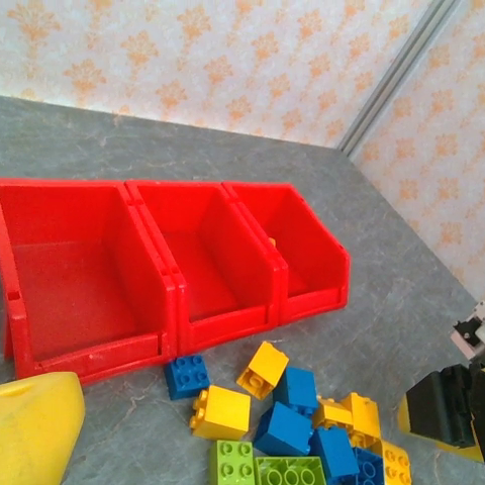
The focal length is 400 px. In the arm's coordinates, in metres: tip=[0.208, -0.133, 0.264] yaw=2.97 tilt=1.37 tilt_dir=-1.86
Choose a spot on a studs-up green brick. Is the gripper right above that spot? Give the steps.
Studs-up green brick: pixel (231, 457)
Where the gripper would land: below the image
Offset right in the image ≈ 0.084 m
Offset up in the image ≈ 0.087 m
Image right, in the arm's axes = (cos(yaw), sin(yaw)) = (cos(2.97), sin(2.97)) = (-0.985, 0.171)
Image up, in the arm's axes = (-sin(yaw), cos(yaw)) = (-0.171, -0.985)
Move = offset right · image right + offset up · image up = 0.084 · (-0.985, 0.171) + 0.087 · (-0.171, -0.985) = (-0.098, -0.071) m
Goal = tip + move = (0.208, -0.133) + (-0.098, -0.071) = (0.110, -0.204) m
Distance to move = √((-0.098)² + (-0.071)²) = 0.121 m
Lined up (within 0.02 m)? 0.121 ≥ 0.02, so no
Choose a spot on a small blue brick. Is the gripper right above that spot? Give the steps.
Small blue brick: pixel (187, 378)
Where the gripper would land: below the image
Offset right in the image ≈ 0.036 m
Offset up in the image ≈ 0.143 m
Image right, in the arm's axes = (cos(yaw), sin(yaw)) = (cos(2.97), sin(2.97)) = (-0.985, 0.171)
Image up, in the arm's axes = (-sin(yaw), cos(yaw)) = (-0.171, -0.985)
Move = offset right · image right + offset up · image up = 0.036 · (-0.985, 0.171) + 0.143 · (-0.171, -0.985) = (-0.060, -0.135) m
Goal = tip + move = (0.208, -0.133) + (-0.060, -0.135) = (0.148, -0.268) m
Distance to move = √((-0.060)² + (-0.135)²) = 0.148 m
Lined up (within 0.02 m)? 0.148 ≥ 0.02, so no
